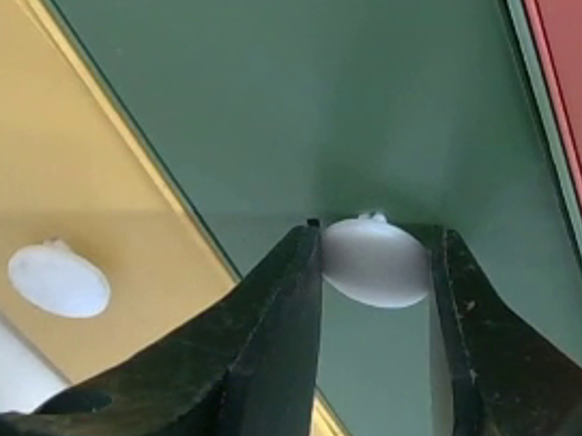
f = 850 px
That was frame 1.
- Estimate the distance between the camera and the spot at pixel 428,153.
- 5.2 inches
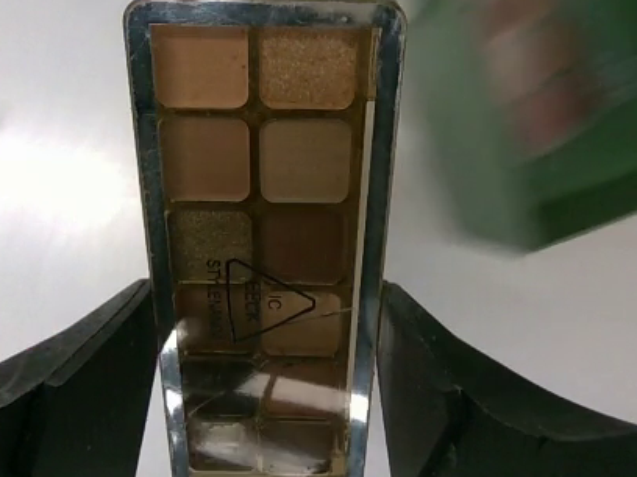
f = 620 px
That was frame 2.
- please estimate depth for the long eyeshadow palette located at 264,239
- 5.2 inches
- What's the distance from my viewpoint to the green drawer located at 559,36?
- 9.7 inches
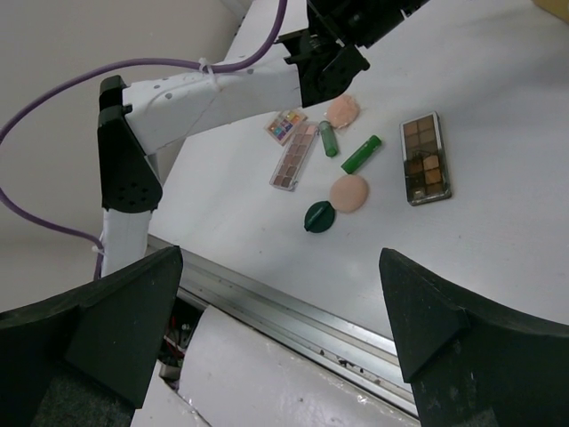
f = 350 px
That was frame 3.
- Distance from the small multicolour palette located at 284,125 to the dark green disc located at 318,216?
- 8.9 inches
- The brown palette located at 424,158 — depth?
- 18.0 inches
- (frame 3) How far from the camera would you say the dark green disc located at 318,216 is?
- 20.6 inches
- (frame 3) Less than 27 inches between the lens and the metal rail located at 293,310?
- Yes
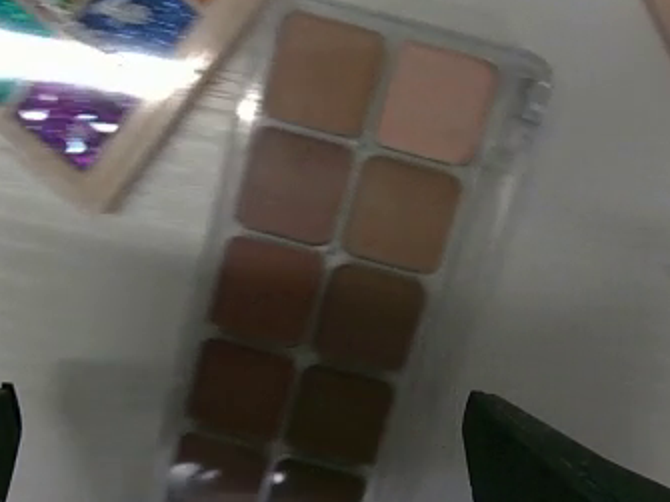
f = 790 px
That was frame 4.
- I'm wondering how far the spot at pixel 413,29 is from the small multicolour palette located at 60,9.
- 2.6 inches
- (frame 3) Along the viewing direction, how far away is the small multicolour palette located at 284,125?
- 26.0 inches
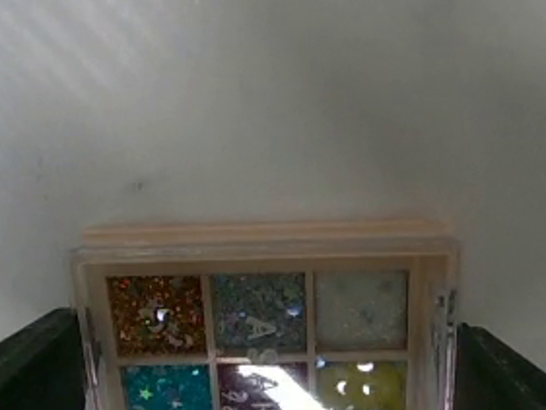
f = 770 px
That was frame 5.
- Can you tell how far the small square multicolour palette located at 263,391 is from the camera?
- 5.9 inches
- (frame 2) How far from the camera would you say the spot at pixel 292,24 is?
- 4.5 inches
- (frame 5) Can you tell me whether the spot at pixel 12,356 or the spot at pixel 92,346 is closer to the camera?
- The spot at pixel 12,356
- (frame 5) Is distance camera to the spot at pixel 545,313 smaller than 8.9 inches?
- Yes
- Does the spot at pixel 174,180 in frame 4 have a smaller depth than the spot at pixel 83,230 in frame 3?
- Yes
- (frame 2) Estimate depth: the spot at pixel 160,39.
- 4.5 inches
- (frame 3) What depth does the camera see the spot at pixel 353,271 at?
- 18.3 inches
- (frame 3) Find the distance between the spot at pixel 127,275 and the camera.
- 4.2 inches
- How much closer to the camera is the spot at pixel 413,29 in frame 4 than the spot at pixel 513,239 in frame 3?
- 8.5 inches
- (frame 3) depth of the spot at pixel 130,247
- 18.1 inches
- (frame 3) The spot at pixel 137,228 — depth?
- 17.2 inches
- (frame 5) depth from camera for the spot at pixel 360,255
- 5.4 inches
